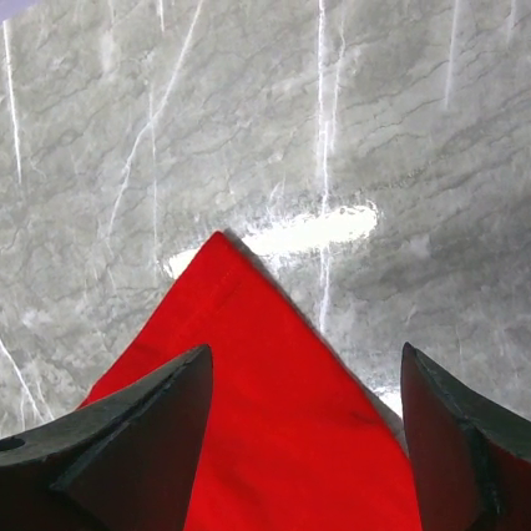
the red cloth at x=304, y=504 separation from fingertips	10 centimeters
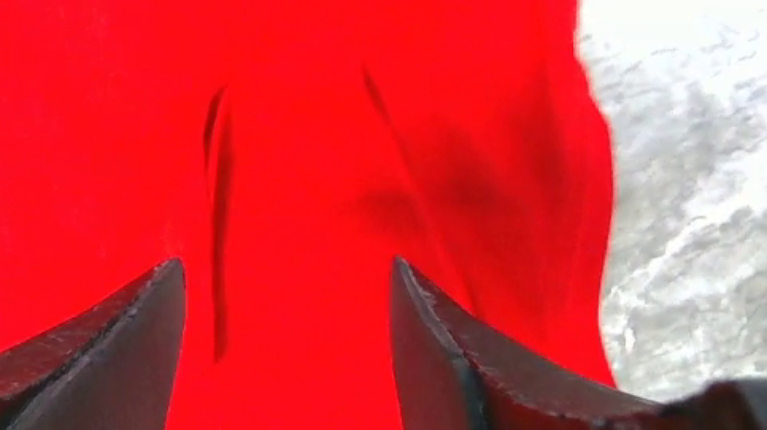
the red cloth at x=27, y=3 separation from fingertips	16 centimeters
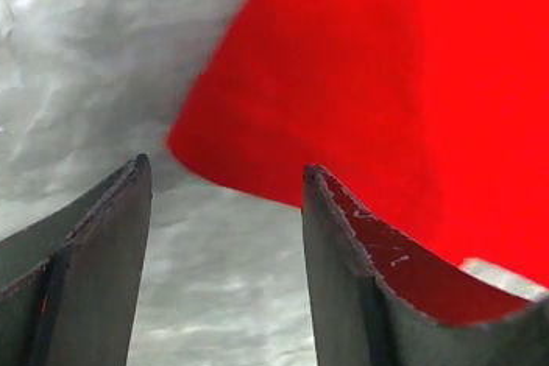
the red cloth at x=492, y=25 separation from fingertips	9 centimeters
